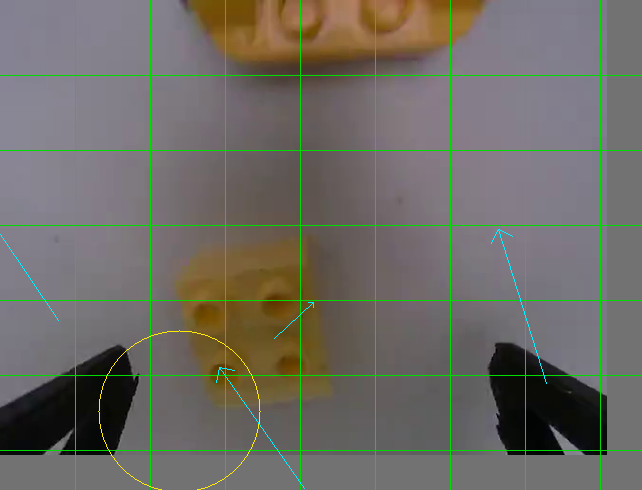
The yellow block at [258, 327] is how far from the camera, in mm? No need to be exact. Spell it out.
Eighty-eight millimetres

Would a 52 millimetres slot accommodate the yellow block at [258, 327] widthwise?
Yes

